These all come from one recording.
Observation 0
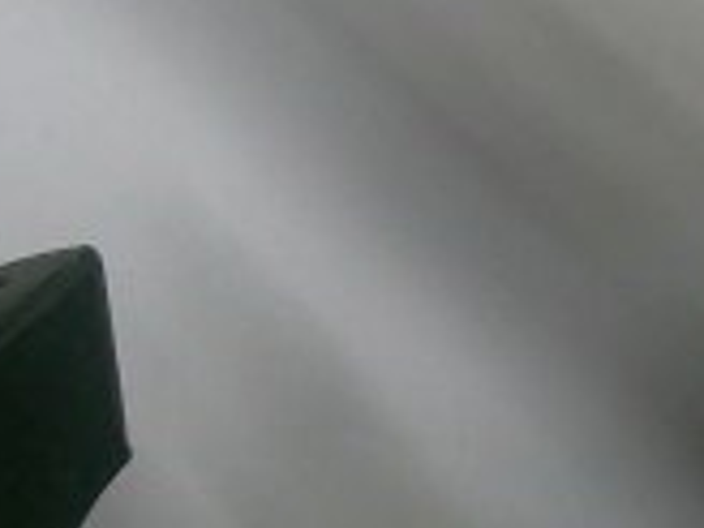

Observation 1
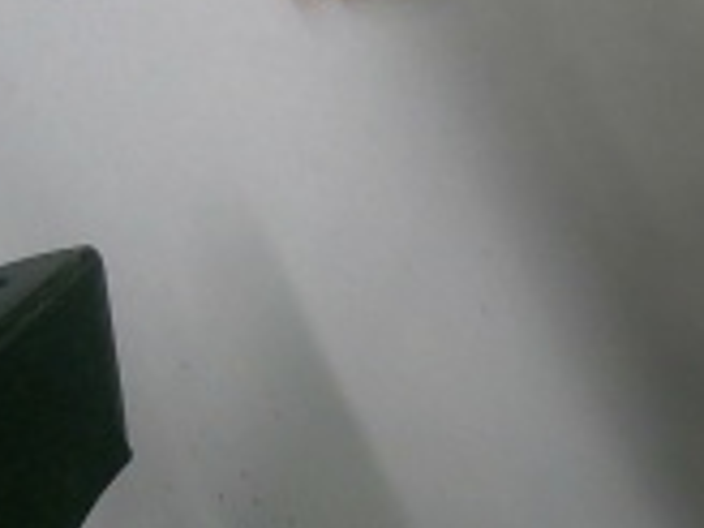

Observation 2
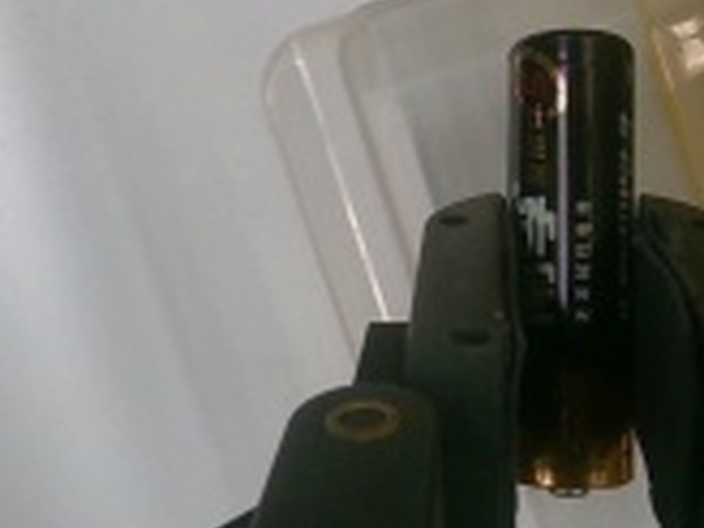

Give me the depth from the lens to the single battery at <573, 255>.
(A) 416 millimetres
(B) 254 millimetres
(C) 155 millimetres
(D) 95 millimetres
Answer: D
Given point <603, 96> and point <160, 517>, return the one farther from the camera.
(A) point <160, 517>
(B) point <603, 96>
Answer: A
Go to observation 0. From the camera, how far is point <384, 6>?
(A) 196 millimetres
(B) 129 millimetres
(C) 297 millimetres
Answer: B
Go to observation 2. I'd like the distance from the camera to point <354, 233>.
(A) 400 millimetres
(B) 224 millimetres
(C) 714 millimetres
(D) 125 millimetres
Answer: D
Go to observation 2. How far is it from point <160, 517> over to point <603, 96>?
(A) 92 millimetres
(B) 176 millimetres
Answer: B
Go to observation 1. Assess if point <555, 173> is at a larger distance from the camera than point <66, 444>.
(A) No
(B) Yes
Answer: B
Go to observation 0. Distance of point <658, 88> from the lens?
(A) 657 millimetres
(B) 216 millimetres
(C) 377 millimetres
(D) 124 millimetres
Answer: D
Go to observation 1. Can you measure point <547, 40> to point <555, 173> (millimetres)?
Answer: 19 millimetres.
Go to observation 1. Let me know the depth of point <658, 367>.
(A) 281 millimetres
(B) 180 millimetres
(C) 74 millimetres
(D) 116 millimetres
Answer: D
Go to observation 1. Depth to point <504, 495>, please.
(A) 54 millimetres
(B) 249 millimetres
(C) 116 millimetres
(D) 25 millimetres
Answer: C
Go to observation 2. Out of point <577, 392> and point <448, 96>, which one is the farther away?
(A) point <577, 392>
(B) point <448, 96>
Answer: B
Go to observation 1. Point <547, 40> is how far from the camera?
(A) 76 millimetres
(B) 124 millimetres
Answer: B
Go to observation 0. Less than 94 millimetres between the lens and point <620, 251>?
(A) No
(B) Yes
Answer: A
